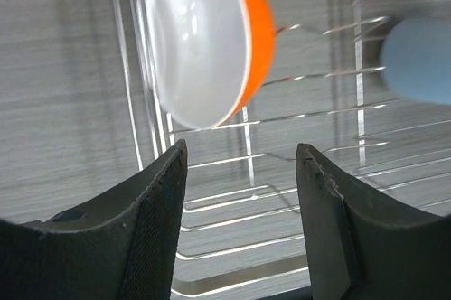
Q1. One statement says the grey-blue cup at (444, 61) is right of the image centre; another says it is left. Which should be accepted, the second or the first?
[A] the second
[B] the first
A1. B

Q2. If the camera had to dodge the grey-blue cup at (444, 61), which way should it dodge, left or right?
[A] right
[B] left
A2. B

